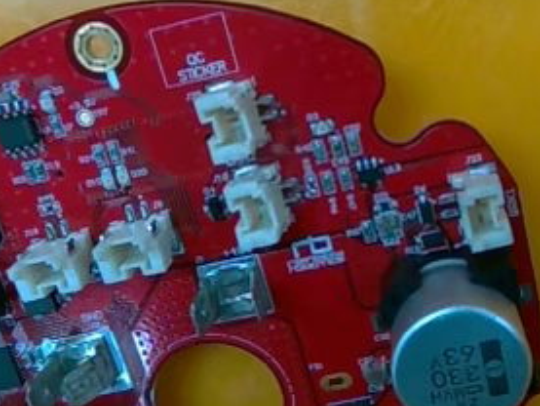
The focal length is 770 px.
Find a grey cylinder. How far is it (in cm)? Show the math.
Position in the image: (451, 348)
Opposite edges: (392, 344), (527, 344)
Size in the image = 527 - 392 = 135 px
True size ≈ 1.6 cm
Distance from the camera = focal length × true size / size in the image = 770 × 1.6 / 135 = 9.1 cm
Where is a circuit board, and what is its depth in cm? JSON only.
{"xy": [127, 188], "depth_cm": 9.7}
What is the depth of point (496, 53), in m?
0.104
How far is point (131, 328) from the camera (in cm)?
10.3
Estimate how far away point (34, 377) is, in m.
0.103
